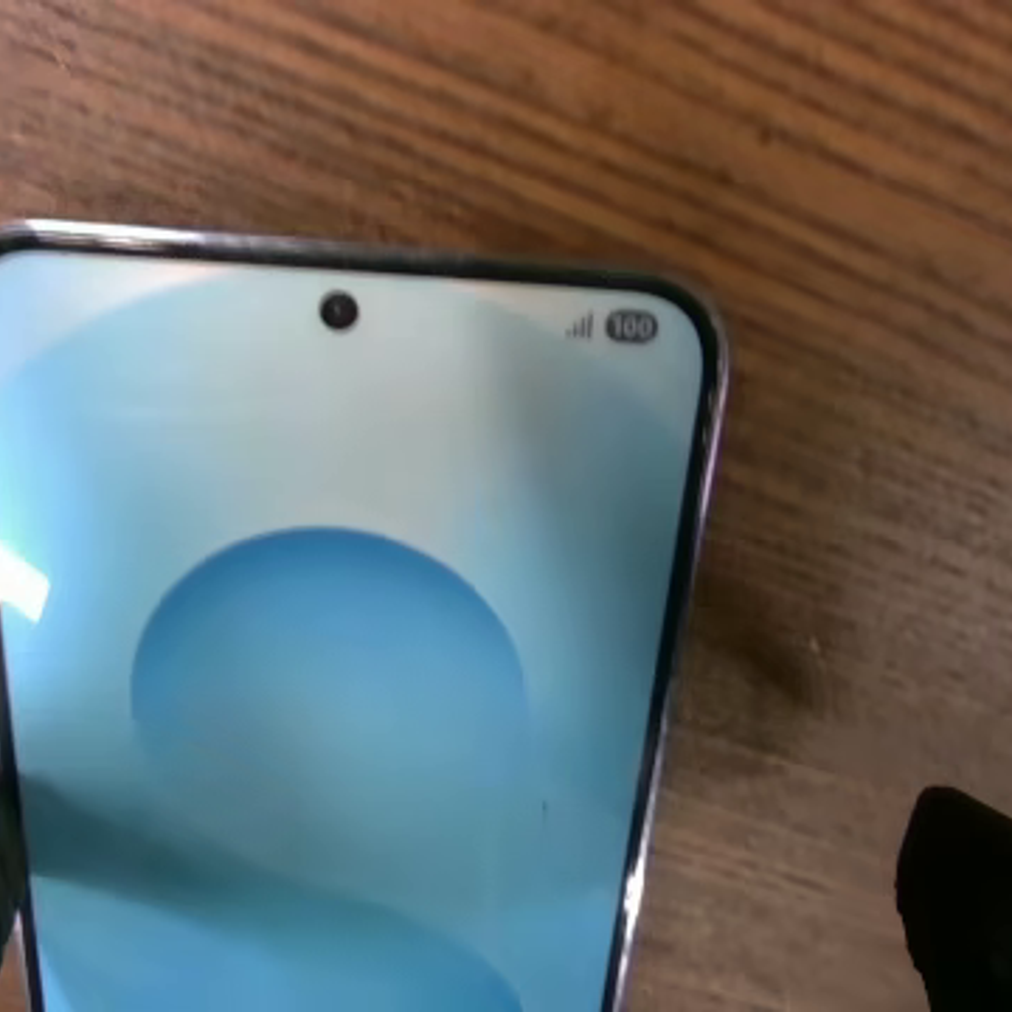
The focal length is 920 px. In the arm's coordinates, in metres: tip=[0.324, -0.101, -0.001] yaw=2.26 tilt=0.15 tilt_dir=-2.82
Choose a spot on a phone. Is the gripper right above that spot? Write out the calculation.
Phone: at (335, 459)
Where the gripper would land: (465, 792)
Error right in the image ~ -0.013 m
Error up in the image ~ 0.038 m
Image right, in the arm's axes = (cos(yaw), sin(yaw)) = (cos(2.26), sin(2.26)) = (-0.636, 0.772)
Image up, in the arm's axes = (-sin(yaw), cos(yaw)) = (-0.772, -0.636)
Move = error right * image right + error up * image up = -0.013 * (-0.636, 0.772) + 0.038 * (-0.772, -0.636) = (-0.021, -0.034) m
New position = tip + move = (0.324, -0.101) + (-0.021, -0.034) = (0.303, -0.135) m
Distance to move = sqrt((-0.021)**2 + (-0.034)**2) = 0.040 m
Lined up (within 0.02 m)? 0.040 >= 0.02, so no
